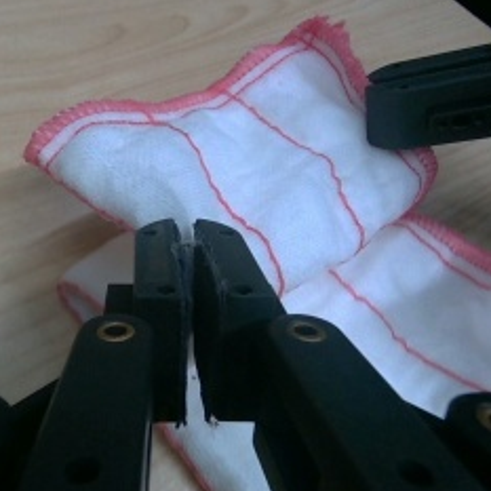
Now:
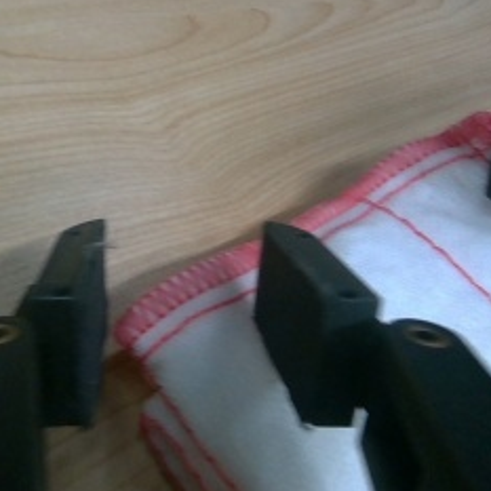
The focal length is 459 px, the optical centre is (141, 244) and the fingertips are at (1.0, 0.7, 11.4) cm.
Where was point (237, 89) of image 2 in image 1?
[157, 74]
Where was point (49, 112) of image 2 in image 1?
[0, 98]
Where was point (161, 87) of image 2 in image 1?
[91, 76]
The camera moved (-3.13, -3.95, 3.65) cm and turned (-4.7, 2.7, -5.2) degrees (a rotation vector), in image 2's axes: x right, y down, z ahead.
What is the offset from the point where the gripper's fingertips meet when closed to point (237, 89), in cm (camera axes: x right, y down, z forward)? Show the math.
In image 1: (157, 74)
Lens distortion: small
Without the rotation = (157, 74) rotated by (4.7, -2.7, 5.2) degrees = (153, 31)
Shift in x = 153 - 237 = -84 px
Pixels from centre = 153 - 141 = 12 px
Depth = (focal length × move right - pixels from centre × move ahead) / shift = (459 × (-3.13) - 12 × 3.65) / (-84) = (-1436.67 - 43.8) / (-84) = -1480.47 / (-84) = 17.6 cm
Right of the camera = (x - centre x) × depth / focal length = (237 - 141) × 17.6 / 459 = 3.7 cm
Down from the camera = (y - centre y) × depth / focal length = (89 - 244) × 17.6 / 459 = -5.9 cm
Offset = (right, down, depth) - fingertips = (3.7, -5.9, 17.6) - (1.0, 0.7, 11.4) = (2.7, -6.6, 6.2) cm
If I closed now, would that point be between the fingertips? no
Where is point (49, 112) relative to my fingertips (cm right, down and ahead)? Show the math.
In image 1: (0, 98)
Lens distortion: small
Without the rotation = (0, 98) rotated by (4.7, -2.7, 5.2) degrees = (-13, 39)
Shift in y = 39 - 112 = -73 px
Pixels from centre = 39 - 244 = -205 px
Depth = (focal length × move down - pixels from centre × move ahead) / shift = (459 × (-3.95) - (-205) × 3.65) / (-73) = (-1813.05 - (-748.25)) / (-73) = -1064.8 / (-73) = 14.6 cm
Right of the camera = (x - centre x) × depth / focal length = (49 - 141) × 14.6 / 459 = -2.9 cm
Down from the camera = (y - centre y) × depth / focal length = (112 - 244) × 14.6 / 459 = -4.2 cm
Offset = (right, down, depth) - fingertips = (-2.9, -4.2, 14.6) - (1.0, 0.7, 11.4) = (-3.9, -4.9, 3.2) cm
If I closed now, would that point be between the fingertips? no
